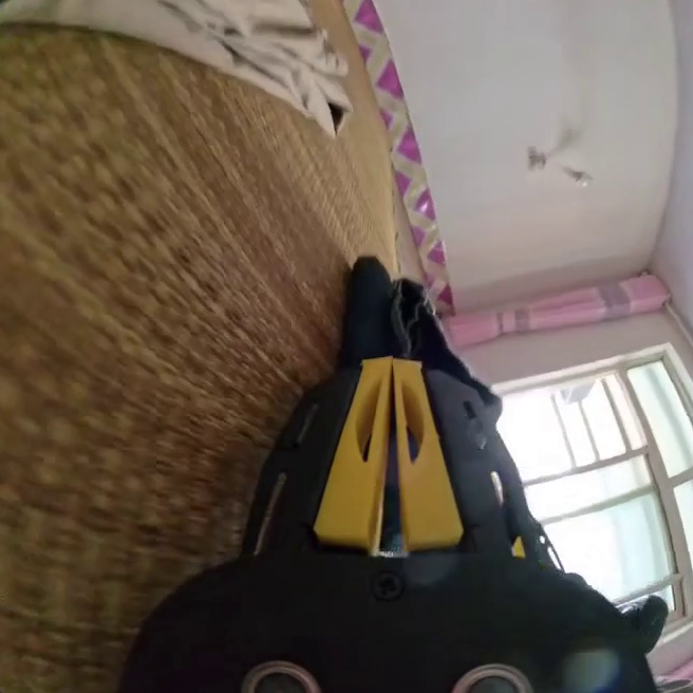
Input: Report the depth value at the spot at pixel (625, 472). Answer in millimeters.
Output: 1630 mm
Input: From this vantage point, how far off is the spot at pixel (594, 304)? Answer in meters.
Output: 2.227 m
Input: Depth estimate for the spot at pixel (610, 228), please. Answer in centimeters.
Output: 198.8 cm
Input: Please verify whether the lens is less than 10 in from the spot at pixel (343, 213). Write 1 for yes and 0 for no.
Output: 0
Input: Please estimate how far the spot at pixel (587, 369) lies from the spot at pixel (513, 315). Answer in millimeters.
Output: 908 mm
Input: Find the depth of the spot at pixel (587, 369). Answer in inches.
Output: 86.9 in
